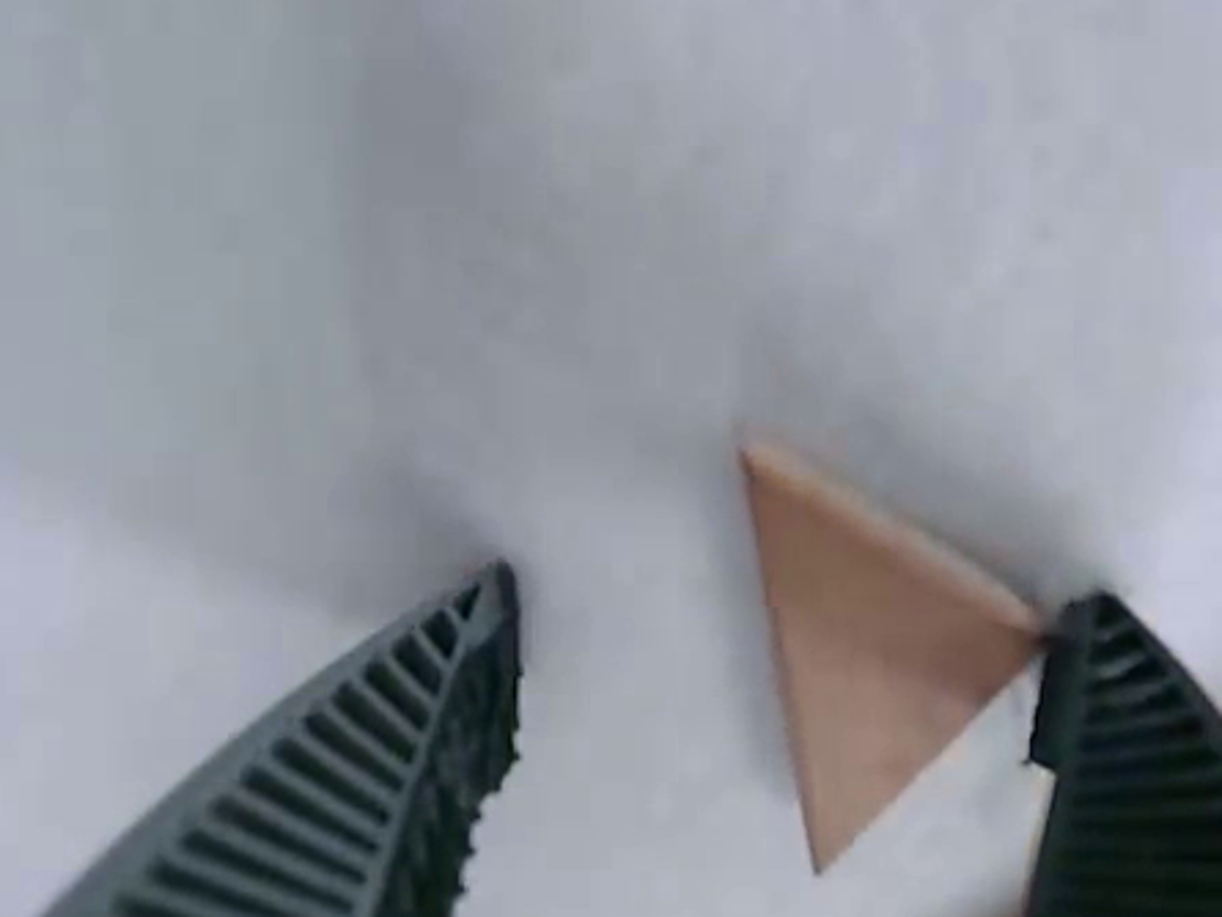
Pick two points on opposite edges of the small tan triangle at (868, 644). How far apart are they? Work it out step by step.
True size: about 2.4 cm
Edges: (773, 661), (1038, 615)
Size in the image = sqrt((1038 - 773)^2 + (661 - 615)^2) = 269 px
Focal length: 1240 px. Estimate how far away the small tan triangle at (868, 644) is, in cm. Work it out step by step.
Depth = focal length * true size / size in the image = 1240 * 2.4 / 269 = 11.1 cm
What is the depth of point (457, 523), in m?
0.111
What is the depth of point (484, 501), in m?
0.110
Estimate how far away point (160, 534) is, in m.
0.112
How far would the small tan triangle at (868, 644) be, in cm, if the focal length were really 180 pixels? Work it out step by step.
Depth = focal length * true size / size in the image = 180 * 2.4 / 269 = 1.6 cm
